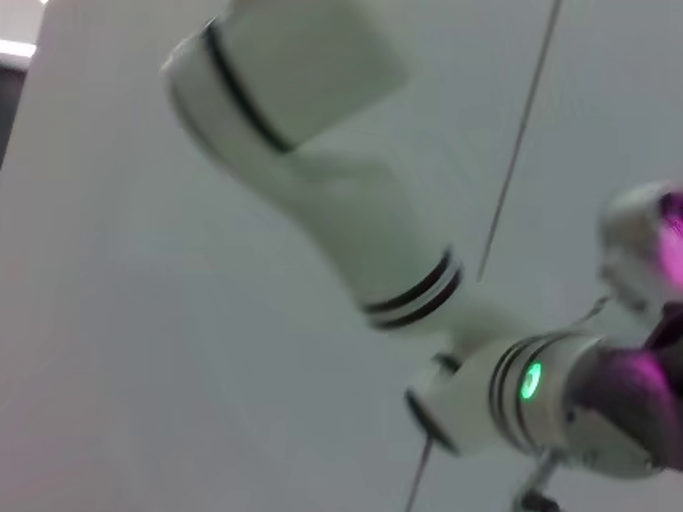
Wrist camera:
| estimated depth of the point at column 464, row 113 (centimeters) | 76 |
| depth at the point at column 419, row 28 (centimeters) | 76 |
| the point at column 156, row 31–the point at column 464, row 113 distance (centimeters) | 24 |
| distance from camera to the point at column 497, row 135 (centimeters) | 76 |
